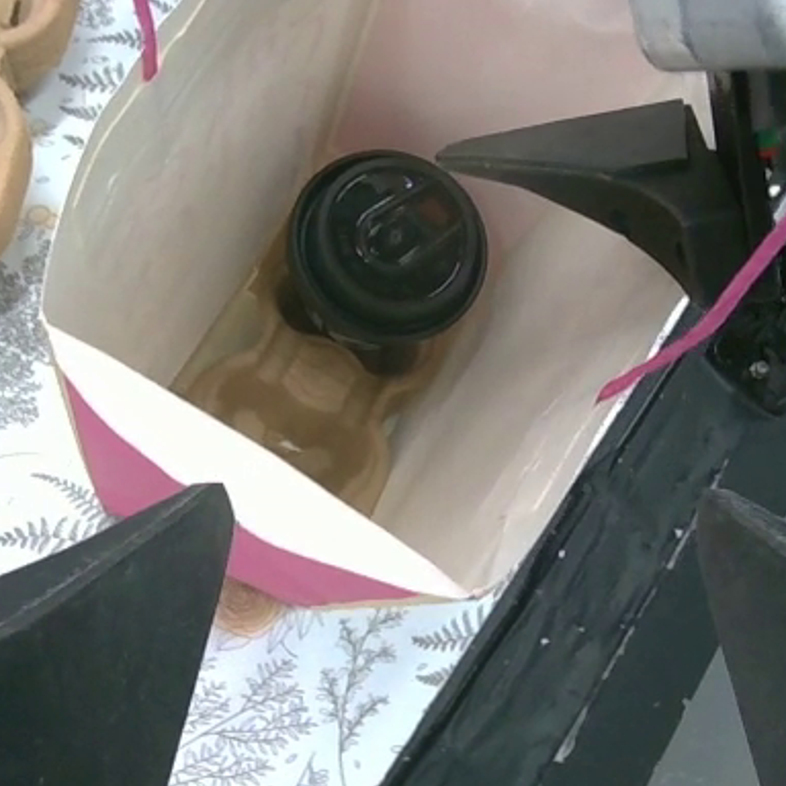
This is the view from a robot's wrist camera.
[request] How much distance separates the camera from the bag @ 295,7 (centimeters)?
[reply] 27.0 cm
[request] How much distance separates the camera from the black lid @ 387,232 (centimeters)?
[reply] 34.6 cm
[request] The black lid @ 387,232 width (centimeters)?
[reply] 8.5 cm
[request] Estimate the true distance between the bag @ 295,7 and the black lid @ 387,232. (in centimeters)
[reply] 10.0 cm
